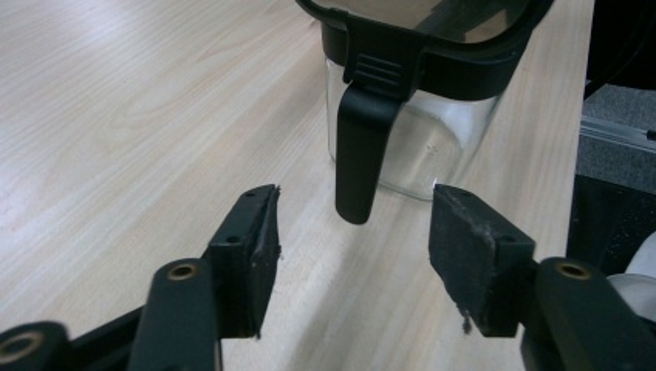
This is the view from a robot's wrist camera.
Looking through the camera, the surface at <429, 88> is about 11.7 cm away.
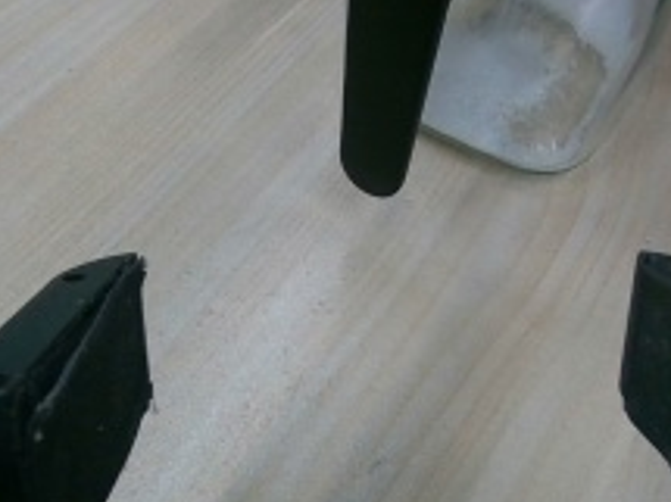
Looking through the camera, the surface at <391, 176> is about 14.5 cm away.
